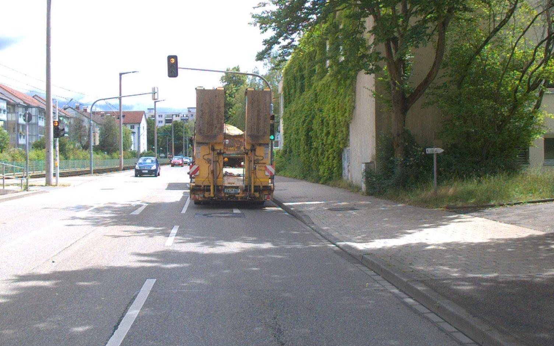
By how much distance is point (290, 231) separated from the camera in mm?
12873

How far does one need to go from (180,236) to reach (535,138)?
14810mm

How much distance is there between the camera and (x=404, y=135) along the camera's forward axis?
19598 mm

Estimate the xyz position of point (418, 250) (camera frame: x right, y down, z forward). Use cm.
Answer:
(222, 115, 946)

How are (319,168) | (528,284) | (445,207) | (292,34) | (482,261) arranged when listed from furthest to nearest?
(319,168)
(292,34)
(445,207)
(482,261)
(528,284)

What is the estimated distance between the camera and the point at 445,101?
771 inches

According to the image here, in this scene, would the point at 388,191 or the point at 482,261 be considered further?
the point at 388,191

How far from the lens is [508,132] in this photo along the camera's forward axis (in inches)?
741

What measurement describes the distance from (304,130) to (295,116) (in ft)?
27.7

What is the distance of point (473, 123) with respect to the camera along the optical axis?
21161mm

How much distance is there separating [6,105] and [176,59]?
57.2 metres

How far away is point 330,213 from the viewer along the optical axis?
15410mm

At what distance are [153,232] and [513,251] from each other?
6.94 metres

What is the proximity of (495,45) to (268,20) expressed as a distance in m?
8.11

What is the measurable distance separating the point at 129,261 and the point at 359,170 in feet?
53.0

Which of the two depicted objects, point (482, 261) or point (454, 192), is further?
point (454, 192)

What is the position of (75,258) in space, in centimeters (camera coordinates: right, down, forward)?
(-310, 125, 908)

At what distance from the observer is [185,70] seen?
97.2 ft

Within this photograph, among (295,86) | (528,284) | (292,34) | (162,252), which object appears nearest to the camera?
(528,284)

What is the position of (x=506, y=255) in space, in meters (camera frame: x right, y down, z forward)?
(3.25, 1.11, 8.61)

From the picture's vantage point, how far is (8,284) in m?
7.15

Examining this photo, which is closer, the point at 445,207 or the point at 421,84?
the point at 445,207

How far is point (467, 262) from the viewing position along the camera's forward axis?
27.1ft
